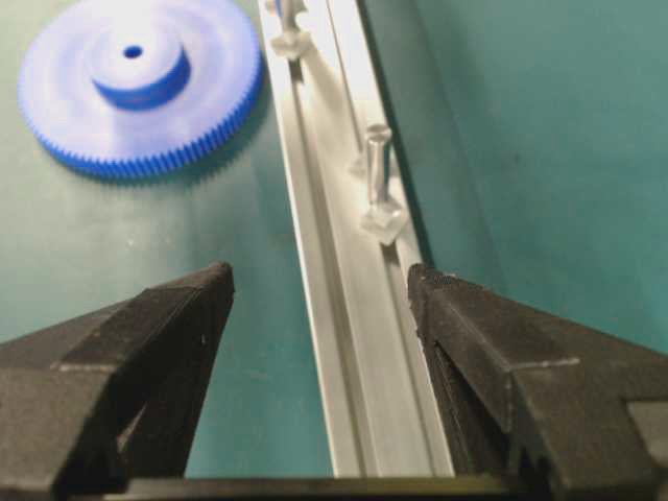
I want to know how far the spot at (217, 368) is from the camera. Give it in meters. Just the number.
0.339

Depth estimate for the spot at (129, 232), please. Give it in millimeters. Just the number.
380

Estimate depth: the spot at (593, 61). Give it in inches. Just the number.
16.5

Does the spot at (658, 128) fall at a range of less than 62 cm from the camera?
yep

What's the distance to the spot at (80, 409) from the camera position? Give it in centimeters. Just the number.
7.9

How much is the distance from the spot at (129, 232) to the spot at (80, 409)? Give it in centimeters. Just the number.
31.4

